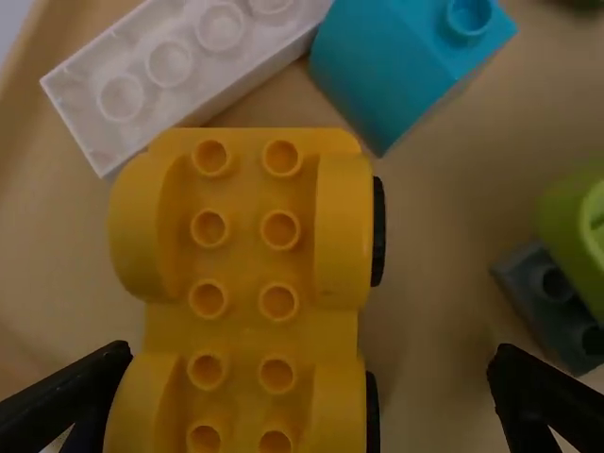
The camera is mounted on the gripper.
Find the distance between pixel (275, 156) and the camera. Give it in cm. about 8.3 cm
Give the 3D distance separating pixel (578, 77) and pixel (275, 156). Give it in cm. about 8.6 cm
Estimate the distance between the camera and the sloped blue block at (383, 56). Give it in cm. about 8.3 cm
